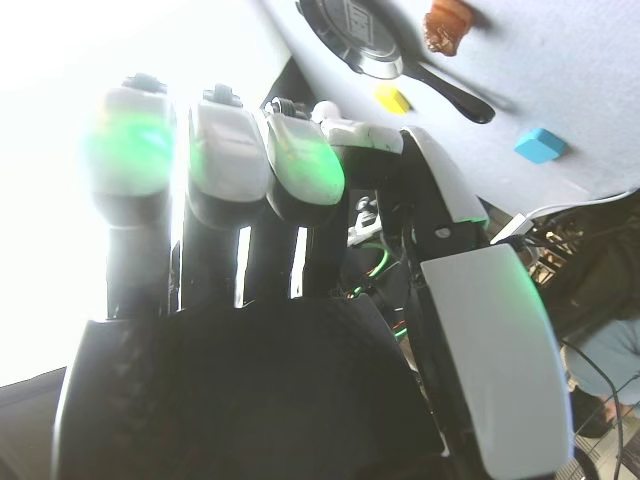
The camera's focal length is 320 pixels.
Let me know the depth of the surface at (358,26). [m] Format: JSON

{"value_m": 0.40}

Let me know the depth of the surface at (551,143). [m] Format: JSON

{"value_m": 0.36}

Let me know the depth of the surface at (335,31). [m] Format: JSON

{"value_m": 0.43}

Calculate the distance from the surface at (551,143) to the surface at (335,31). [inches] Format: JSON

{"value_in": 12}

